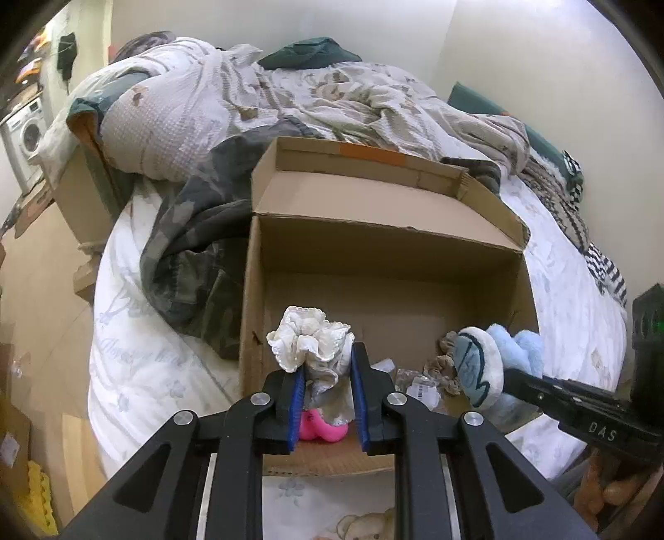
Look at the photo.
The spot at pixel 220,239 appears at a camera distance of 10.6 inches.
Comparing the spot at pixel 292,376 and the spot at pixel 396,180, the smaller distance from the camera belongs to the spot at pixel 292,376.
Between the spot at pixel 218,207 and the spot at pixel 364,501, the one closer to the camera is the spot at pixel 364,501.
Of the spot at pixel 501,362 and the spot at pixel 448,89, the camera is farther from the spot at pixel 448,89.
